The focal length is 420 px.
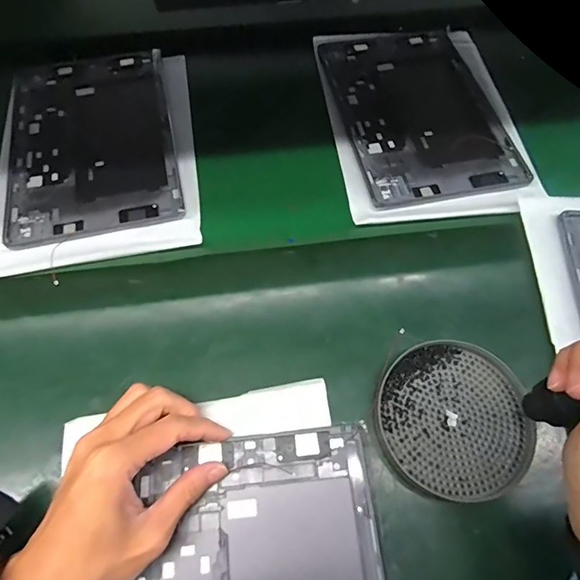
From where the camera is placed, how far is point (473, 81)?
50.0 centimetres

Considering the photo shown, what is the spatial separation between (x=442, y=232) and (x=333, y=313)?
0.133 m

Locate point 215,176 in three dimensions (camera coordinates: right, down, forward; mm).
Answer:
(-77, -117, 440)

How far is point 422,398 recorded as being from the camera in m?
0.329

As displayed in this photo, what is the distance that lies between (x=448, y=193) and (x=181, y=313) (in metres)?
0.281

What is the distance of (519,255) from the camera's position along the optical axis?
381 mm

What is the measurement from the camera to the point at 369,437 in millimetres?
320

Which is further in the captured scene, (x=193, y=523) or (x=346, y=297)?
(x=346, y=297)

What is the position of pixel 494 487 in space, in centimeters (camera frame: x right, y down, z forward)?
(14.5, 14.1, 30.2)

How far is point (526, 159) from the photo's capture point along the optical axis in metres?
0.439

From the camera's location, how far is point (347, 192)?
42.0cm

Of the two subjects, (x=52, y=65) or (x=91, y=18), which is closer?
(x=52, y=65)

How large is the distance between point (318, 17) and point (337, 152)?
0.660ft

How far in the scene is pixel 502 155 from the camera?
1.458 feet

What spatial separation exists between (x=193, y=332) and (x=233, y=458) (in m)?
0.106

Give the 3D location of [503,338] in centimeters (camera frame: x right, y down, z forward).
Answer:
(17.9, 4.1, 35.5)

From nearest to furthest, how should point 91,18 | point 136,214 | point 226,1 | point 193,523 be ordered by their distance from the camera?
point 193,523 < point 136,214 < point 226,1 < point 91,18

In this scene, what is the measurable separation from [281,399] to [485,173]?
307 mm

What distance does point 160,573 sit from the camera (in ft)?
0.933

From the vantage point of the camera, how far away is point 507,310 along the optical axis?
363mm

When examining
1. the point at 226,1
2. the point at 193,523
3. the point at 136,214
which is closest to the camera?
the point at 193,523

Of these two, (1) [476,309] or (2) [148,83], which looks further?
(2) [148,83]

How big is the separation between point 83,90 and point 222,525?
1.591 ft
